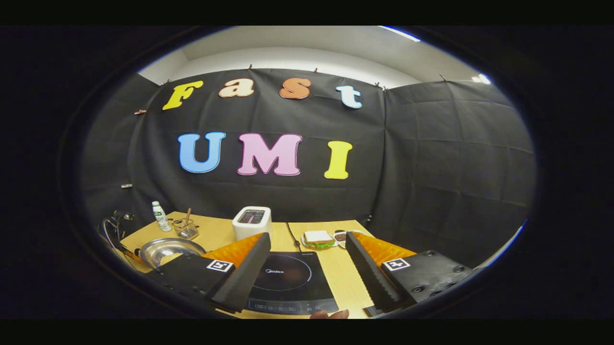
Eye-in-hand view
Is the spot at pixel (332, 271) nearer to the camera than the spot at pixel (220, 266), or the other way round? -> spot at pixel (220, 266)
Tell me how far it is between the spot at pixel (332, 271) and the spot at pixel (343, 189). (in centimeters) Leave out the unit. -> 62.5
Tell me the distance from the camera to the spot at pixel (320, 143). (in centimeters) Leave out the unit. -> 83.1
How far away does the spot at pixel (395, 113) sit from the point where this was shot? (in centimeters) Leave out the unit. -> 78.4
